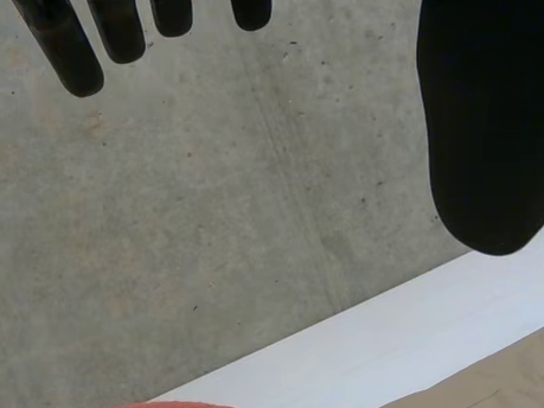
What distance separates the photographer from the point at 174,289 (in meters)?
0.695

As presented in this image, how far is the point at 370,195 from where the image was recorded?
0.761 m

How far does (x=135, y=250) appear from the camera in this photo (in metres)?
0.678

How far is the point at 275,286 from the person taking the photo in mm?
732

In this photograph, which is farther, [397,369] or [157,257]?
[157,257]

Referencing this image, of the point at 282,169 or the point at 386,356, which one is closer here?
the point at 386,356

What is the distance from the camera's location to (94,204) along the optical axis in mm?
659

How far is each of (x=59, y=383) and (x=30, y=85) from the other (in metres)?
0.424

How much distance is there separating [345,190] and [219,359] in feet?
1.072

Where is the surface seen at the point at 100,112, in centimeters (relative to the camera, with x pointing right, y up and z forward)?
(-24.7, 13.2, 65.2)

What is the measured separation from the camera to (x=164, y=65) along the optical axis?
0.670 m

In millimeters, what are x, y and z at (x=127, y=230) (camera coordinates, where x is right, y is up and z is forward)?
(-211, -39, 673)

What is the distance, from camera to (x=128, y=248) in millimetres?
675

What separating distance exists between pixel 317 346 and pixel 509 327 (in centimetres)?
25.1

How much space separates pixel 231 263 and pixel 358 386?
0.858 ft

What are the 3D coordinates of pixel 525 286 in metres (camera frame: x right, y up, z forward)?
(0.329, -0.107, 0.619)

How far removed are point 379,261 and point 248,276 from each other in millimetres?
219

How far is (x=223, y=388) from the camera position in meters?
0.655

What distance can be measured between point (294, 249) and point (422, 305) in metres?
0.202

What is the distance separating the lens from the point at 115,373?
2.237 ft
